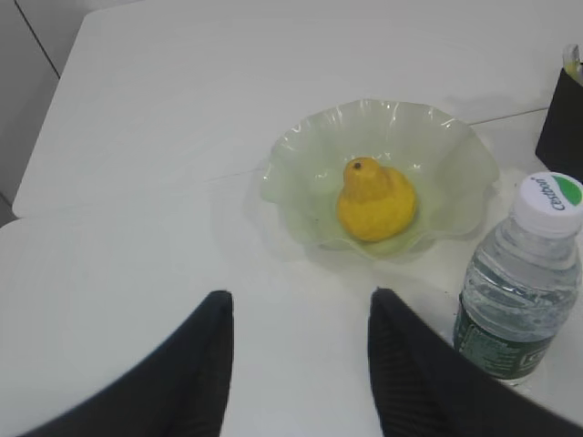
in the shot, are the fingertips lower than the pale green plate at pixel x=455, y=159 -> yes
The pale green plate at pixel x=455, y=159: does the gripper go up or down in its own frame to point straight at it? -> down
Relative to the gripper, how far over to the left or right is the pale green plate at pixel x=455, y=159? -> 160 mm to the right
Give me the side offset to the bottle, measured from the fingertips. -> 123 mm to the right
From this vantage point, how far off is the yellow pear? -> approximately 395 mm
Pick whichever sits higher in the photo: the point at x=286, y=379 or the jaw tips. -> the jaw tips
